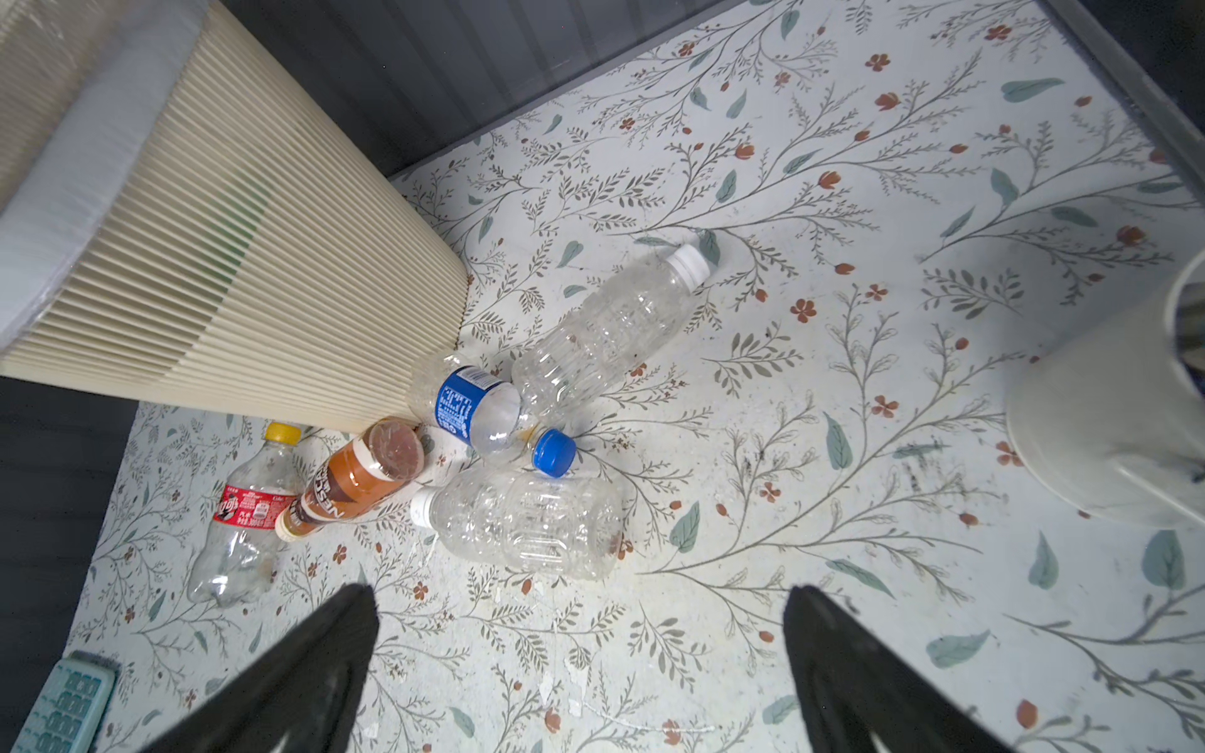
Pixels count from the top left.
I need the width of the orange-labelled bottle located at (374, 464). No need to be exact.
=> Approximately 5 cm
